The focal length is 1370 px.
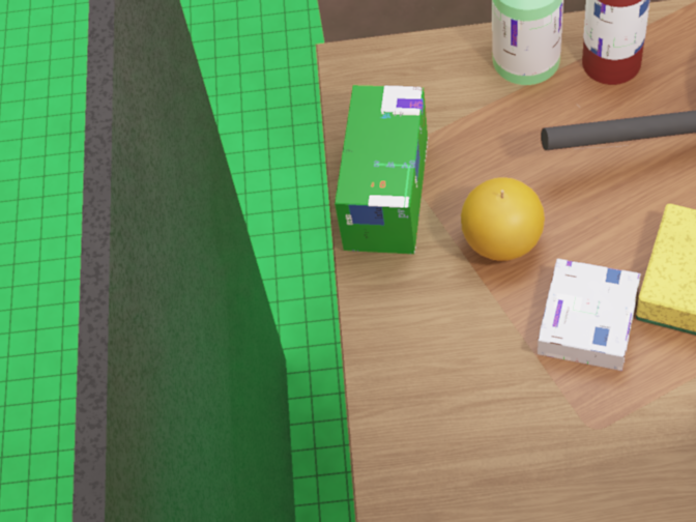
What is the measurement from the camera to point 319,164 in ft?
7.385

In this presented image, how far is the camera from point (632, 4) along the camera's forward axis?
1.284 meters

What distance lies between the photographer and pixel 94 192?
951mm

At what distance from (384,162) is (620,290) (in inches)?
9.60

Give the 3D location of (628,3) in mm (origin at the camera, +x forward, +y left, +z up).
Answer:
(1281, -263, 241)

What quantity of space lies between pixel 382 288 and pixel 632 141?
29.2cm

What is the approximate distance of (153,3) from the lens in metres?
1.227

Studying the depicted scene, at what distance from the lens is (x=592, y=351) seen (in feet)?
3.934

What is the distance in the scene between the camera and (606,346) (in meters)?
1.198

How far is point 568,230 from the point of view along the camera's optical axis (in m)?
1.297

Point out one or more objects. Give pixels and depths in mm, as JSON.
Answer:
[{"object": "box", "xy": [382, 169], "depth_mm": 1255}, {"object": "sponge", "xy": [689, 270], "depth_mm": 1216}]

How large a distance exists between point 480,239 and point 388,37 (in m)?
0.304

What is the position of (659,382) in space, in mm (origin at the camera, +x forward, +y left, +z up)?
(1206, -275, -107)

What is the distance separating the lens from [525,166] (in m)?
1.341

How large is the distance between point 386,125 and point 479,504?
0.362m
